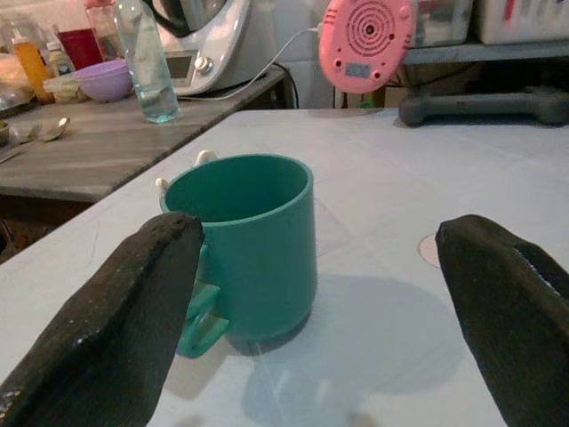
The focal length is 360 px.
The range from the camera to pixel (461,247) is 87 mm.
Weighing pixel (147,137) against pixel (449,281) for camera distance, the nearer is pixel (449,281).
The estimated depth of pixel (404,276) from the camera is 251 mm.
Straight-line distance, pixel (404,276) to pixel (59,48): 1219 mm.
